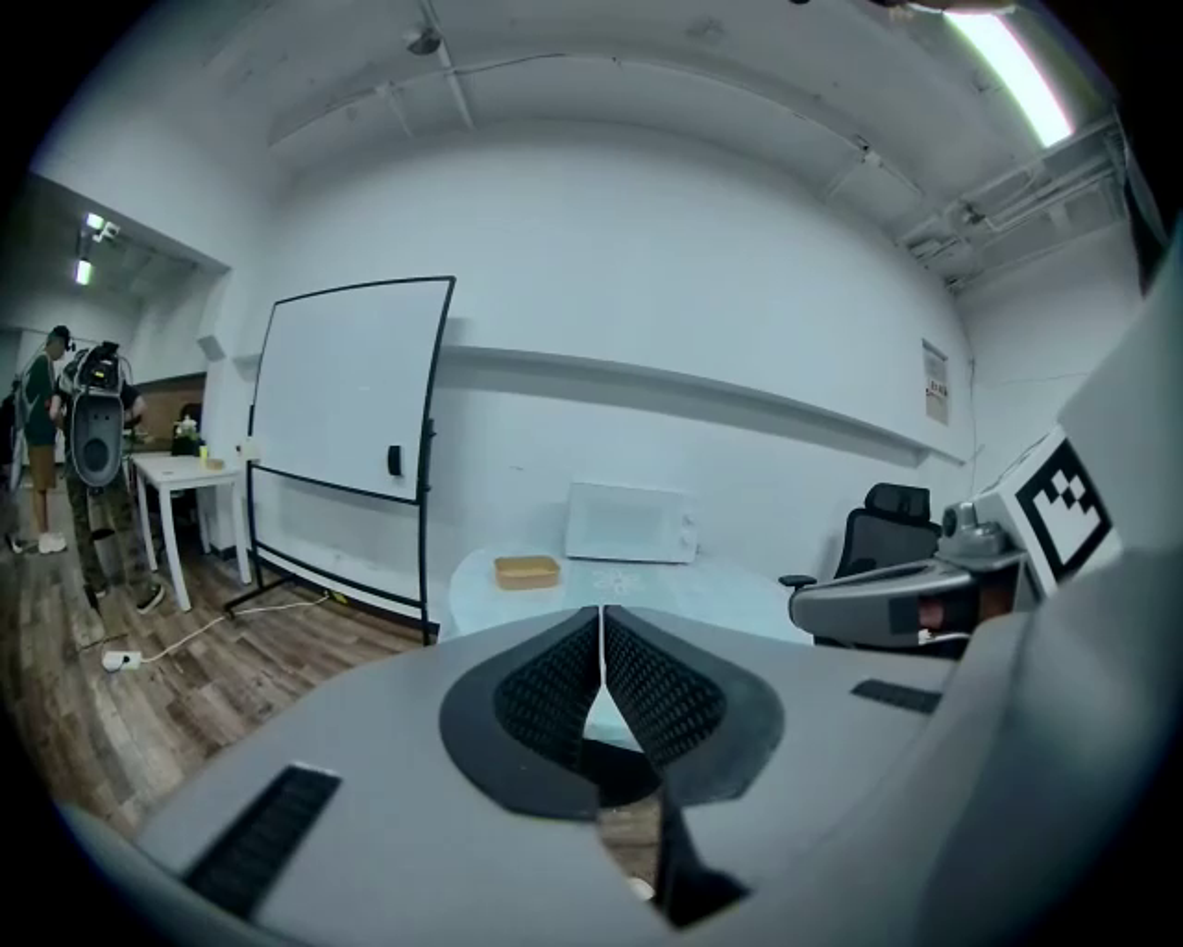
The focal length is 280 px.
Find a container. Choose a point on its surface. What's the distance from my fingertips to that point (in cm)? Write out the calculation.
Where the fingertips would meet: pixel (614, 600), depth ≈ 11.0 cm
Container: pixel (525, 574), depth ≈ 66.5 cm
Forward = object depth - fingertip depth = 66.5 - 11.0 = 55.5 cm
Right of the fingertips ≈ -18.1 cm
Down from the fingertips ≈ 20.3 cm
Straight-line distance = √(forward² + right² + down²) = √(55.5² + (-18.1)² + 20.3²) = 61.8 cm
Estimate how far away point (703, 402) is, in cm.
122.9
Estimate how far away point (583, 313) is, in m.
1.059
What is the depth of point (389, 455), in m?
0.908
